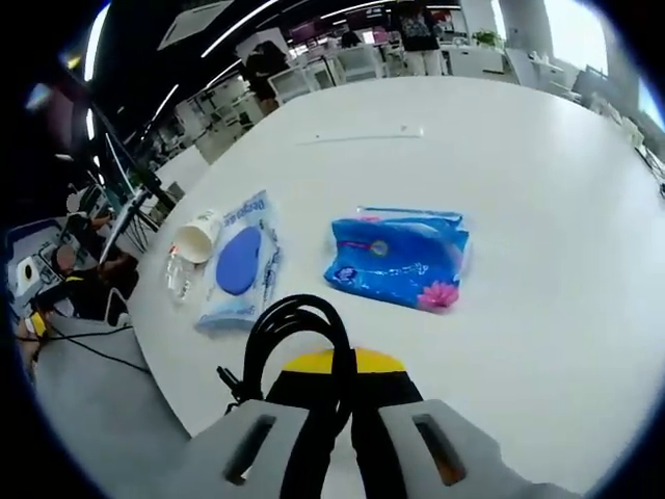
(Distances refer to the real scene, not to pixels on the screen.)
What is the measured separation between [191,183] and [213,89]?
3.906 m

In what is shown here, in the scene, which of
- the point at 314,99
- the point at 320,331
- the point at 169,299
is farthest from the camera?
the point at 314,99

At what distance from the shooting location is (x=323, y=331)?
0.135 metres

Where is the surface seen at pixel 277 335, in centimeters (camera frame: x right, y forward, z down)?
(-4.7, 14.6, 5.9)

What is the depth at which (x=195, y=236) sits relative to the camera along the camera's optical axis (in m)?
0.280

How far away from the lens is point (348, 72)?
1978 millimetres

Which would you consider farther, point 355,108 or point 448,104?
point 355,108

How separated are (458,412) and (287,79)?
3160 millimetres

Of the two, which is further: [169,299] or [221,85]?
[221,85]

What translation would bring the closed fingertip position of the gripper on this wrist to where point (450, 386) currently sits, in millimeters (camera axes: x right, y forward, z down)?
(73, 7, 49)

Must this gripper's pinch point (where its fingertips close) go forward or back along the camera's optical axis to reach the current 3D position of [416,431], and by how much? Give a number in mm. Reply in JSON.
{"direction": "back", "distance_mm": 81}

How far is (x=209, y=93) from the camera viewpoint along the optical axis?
341.8cm

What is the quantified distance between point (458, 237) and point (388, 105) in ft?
1.603

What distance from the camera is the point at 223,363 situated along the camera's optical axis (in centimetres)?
20.5

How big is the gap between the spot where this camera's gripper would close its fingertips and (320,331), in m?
0.028

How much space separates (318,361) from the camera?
91mm

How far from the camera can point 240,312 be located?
225 mm

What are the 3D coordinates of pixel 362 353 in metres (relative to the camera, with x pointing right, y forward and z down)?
(0.009, 0.097, 0.048)

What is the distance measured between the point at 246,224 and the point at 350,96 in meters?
0.624

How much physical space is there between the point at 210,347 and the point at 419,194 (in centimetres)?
33.0

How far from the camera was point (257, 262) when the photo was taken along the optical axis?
0.270 metres

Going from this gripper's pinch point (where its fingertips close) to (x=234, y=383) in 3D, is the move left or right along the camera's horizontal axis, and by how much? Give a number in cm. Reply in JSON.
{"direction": "left", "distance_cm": 9.2}

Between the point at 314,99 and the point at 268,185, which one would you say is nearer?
the point at 268,185

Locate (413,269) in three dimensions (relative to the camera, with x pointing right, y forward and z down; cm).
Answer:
(6.5, 19.7, 1.5)

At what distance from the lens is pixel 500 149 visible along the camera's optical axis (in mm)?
264

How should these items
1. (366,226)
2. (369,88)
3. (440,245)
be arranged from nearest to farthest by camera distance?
(440,245)
(366,226)
(369,88)
